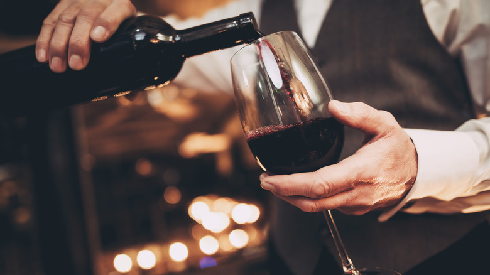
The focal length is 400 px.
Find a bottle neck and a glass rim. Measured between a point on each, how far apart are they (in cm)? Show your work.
Bottle neck: pixel (218, 35), depth ≈ 40.4 cm
Glass rim: pixel (261, 39), depth ≈ 35.4 cm
Offset across the image ≈ 4.4 cm
Depth offset = 40.4 - 35.4 = 5.0 cm
Distance = √(offset across the image² + depth offset²) = √(4.4² + 5.0²) = 6.7 cm
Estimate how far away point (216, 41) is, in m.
0.408
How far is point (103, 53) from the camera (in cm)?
41.4
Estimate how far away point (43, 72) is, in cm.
43.0
